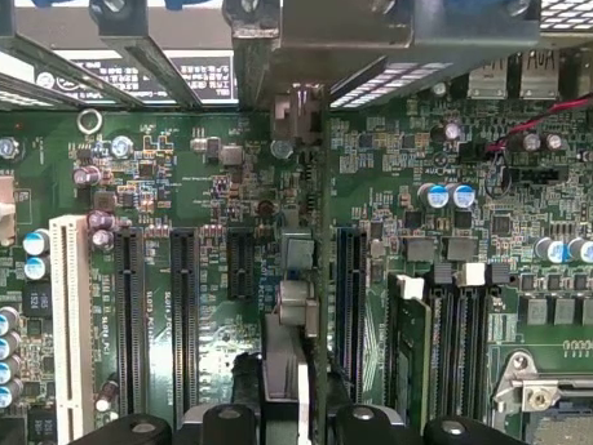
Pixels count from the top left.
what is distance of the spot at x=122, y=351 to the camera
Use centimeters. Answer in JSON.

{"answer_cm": 18.6}

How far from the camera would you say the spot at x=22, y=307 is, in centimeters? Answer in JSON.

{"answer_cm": 18.0}

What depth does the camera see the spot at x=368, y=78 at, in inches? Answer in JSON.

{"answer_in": 4.3}

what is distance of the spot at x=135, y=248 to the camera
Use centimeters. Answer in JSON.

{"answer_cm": 18.0}

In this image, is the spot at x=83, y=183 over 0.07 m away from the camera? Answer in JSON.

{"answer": true}

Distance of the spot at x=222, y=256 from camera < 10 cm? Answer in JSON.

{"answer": false}

